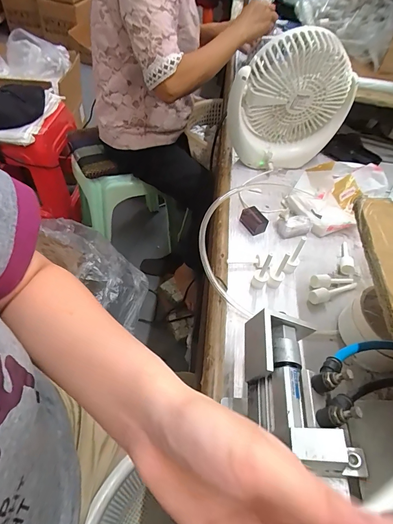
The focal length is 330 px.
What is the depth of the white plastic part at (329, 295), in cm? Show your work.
Endpoints: (307, 298), (356, 287)
Actual size ≈ 6.6 cm
Size in pixels = √((356 - 307)² + (298 - 287)²) = 50 px
Depth = focal length × actual size / size in pixels = 330 × 6.6 / 50 = 43.6 cm
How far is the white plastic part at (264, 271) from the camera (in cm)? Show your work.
Endpoints: (272, 255), (250, 286)
Actual size ≈ 4.7 cm
Size in pixels = √((272 - 250)² + (286 - 255)²) = 38 px
Depth = focal length × actual size / size in pixels = 330 × 4.7 / 38 = 40.8 cm
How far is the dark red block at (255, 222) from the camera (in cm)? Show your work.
Endpoints: (243, 209), (264, 232)
Actual size ≈ 4.8 cm
Size in pixels = √((264 - 243)² + (232 - 209)²) = 31 px
Depth = focal length × actual size / size in pixels = 330 × 4.8 / 31 = 51.1 cm
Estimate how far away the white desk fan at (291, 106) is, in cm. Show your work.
Endpoints: (294, 28), (293, 168)
Actual size ≈ 23.2 cm
Size in pixels = √((294 - 293)² + (168 - 28)²) = 140 px
Depth = focal length × actual size / size in pixels = 330 × 23.2 / 140 = 54.7 cm
